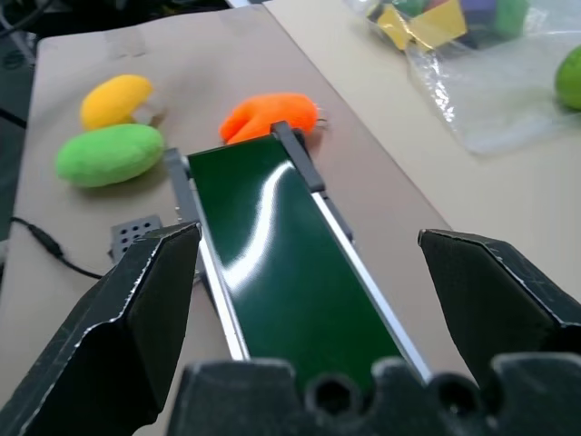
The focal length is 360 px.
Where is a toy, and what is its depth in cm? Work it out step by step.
Pixel: (117, 101)
Edges: (82, 105), (153, 97)
Size in pixels = √((153 - 82)² + (105 - 97)²) = 71 px
Actual size ≈ 7.9 cm
Depth = focal length × actual size / size in pixels = 360 × 7.9 / 71 = 40.1 cm
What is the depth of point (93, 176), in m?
0.339
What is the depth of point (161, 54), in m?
0.556
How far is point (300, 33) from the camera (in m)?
0.596
